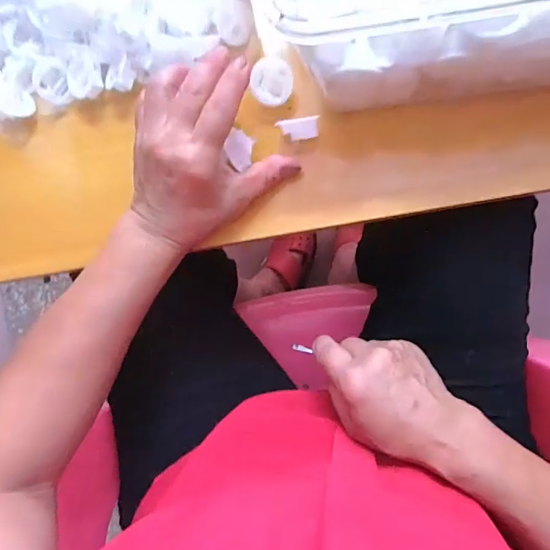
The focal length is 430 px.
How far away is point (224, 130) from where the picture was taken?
11.51 inches

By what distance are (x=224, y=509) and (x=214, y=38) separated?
1.091 ft

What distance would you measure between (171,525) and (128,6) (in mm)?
361

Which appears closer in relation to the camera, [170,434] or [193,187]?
[193,187]

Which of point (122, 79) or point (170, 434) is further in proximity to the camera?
point (170, 434)

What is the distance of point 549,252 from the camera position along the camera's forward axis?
0.755 m

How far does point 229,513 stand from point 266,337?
0.317m

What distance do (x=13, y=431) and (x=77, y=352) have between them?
58 millimetres

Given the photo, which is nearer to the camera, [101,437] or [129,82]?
[129,82]

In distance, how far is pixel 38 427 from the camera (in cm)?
28.6

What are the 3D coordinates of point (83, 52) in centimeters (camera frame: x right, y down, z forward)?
(-15.3, -17.9, 35.8)

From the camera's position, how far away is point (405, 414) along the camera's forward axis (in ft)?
0.945

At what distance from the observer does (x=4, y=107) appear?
37.9cm

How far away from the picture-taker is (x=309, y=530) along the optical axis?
0.220 m

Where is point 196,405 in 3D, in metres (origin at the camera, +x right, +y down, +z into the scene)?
(-0.085, 0.143, 0.482)

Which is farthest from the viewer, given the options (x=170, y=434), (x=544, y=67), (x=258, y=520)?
(x=170, y=434)

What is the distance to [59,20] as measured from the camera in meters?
0.348

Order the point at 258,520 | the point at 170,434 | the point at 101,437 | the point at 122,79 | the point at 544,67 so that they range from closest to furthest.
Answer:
the point at 258,520
the point at 544,67
the point at 122,79
the point at 101,437
the point at 170,434

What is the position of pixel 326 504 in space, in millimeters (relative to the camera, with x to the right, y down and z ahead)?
(29, 127, 237)

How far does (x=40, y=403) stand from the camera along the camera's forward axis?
0.947 feet

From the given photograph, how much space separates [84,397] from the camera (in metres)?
0.306

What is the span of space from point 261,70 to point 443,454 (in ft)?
1.000

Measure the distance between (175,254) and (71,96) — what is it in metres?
0.172
